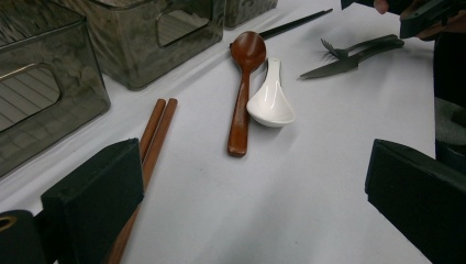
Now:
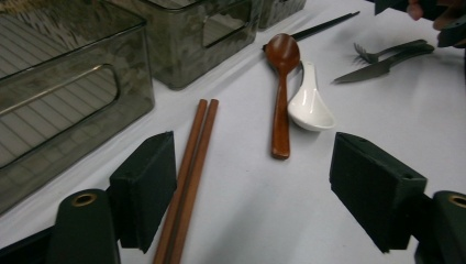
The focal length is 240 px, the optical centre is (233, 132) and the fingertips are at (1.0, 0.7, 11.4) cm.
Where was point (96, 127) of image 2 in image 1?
[43, 129]
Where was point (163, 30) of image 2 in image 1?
[113, 29]
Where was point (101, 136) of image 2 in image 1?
[48, 139]
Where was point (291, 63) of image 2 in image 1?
[257, 60]
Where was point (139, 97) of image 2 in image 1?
[92, 98]
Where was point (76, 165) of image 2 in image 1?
[20, 170]
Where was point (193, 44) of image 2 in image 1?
[148, 43]
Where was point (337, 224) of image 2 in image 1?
[291, 221]
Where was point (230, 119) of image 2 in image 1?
[188, 118]
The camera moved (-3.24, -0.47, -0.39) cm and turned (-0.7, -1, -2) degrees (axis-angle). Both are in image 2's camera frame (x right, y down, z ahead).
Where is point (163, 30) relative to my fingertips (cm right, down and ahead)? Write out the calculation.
Match in image 1: (113, 29)
Lens distortion: small
Corrected for the turn = (113, 29) rotated by (0.7, 1, 2) degrees = (121, 22)
Shift in x = 121 - 163 = -42 px
Pixels from centre = 121 - 233 = -112 px
Depth = (focal length * move right - pixels from centre * move ahead) / shift = (240 * (-3.24) - (-112) * (-0.39)) / (-42) = (-777.6 - 43.68) / (-42) = -821.28 / (-42) = 19.6 cm
Right of the camera = (x - centre x) * depth / focal length = (163 - 233) * 19.6 / 240 = -5.7 cm
Down from the camera = (y - centre y) * depth / focal length = (30 - 132) * 19.6 / 240 = -8.3 cm
Offset = (right, down, depth) - fingertips = (-5.7, -8.3, 19.6) - (1.0, 0.7, 11.4) = (-6.7, -9.0, 8.2) cm
Between the fingers? no
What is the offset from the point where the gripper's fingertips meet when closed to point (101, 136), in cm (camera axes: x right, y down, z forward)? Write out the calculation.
Match in image 1: (48, 139)
Lens distortion: small
Corrected for the turn = (48, 139) rotated by (0.7, 1, 2) degrees = (55, 130)
Shift in x = 55 - 101 = -46 px
Pixels from centre = 55 - 233 = -178 px
Depth = (focal length * move right - pixels from centre * move ahead) / shift = (240 * (-3.24) - (-178) * (-0.39)) / (-46) = (-777.6 - 69.42) / (-46) = -847.02 / (-46) = 18.4 cm
Right of the camera = (x - centre x) * depth / focal length = (101 - 233) * 18.4 / 240 = -10.1 cm
Down from the camera = (y - centre y) * depth / focal length = (136 - 132) * 18.4 / 240 = 0.3 cm
Offset = (right, down, depth) - fingertips = (-10.1, 0.3, 18.4) - (1.0, 0.7, 11.4) = (-11.1, -0.4, 7.0) cm
Between the fingers? no
